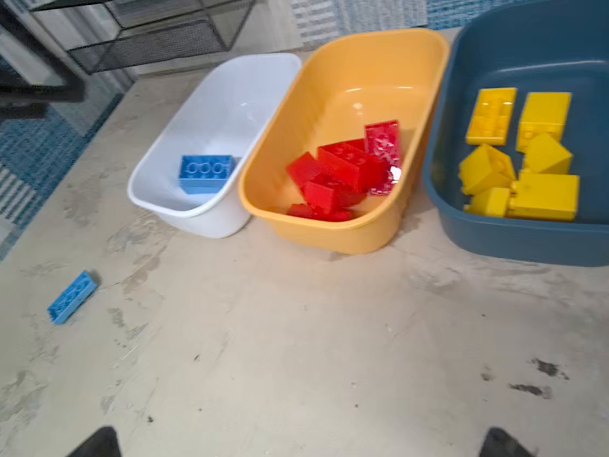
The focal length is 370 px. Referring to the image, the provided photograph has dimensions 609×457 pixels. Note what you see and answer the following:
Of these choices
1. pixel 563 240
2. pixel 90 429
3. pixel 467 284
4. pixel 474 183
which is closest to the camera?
pixel 563 240

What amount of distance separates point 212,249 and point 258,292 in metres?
0.092

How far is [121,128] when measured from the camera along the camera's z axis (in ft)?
2.265

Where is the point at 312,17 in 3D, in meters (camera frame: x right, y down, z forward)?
(0.011, -0.303, 0.585)

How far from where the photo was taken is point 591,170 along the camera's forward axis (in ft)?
1.020

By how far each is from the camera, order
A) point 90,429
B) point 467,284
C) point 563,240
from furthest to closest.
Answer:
point 90,429 → point 467,284 → point 563,240

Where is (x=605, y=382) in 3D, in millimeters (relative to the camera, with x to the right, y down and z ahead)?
(194, 93, 233)

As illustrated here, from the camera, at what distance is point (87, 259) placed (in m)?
0.506

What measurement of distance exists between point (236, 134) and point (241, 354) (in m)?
0.310

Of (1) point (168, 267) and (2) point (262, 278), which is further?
(1) point (168, 267)

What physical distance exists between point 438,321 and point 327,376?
99mm

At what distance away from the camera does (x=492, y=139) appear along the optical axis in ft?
1.104

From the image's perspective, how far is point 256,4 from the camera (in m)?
0.600

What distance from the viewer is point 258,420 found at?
0.975 ft

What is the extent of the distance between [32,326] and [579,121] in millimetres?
655

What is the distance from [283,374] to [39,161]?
660mm

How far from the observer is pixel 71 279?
0.494 metres

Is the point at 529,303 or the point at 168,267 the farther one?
the point at 168,267

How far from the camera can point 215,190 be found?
475mm

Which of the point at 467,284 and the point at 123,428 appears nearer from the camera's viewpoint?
the point at 467,284

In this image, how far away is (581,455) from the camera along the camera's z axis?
21.7 centimetres

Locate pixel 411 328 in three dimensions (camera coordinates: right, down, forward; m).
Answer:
(0.087, 0.077, 0.295)

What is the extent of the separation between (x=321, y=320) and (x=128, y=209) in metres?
0.359
